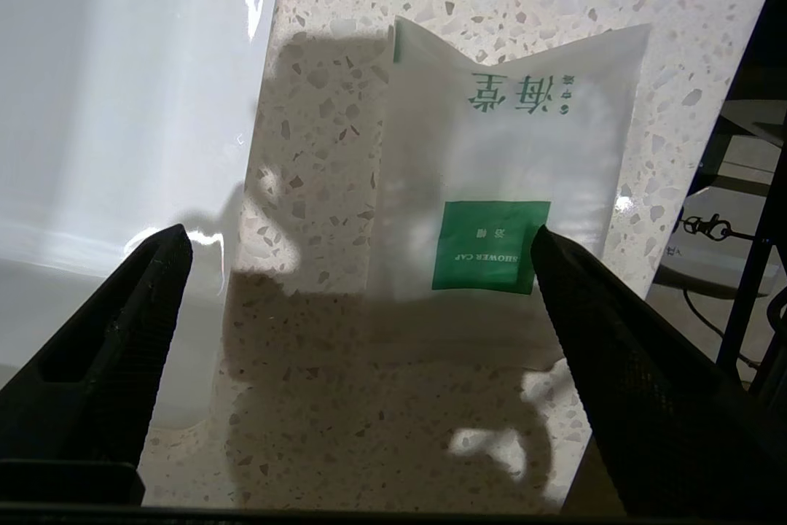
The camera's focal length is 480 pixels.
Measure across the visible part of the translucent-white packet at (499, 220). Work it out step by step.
Physical size ≈ 8.8 cm
Opposite edges: (484, 362), (518, 59)
Apparent size = √((518 - 484)² + (362 - 59)²) = 305 px
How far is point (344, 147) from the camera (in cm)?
13.5
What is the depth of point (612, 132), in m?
0.12
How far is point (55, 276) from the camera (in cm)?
24.4
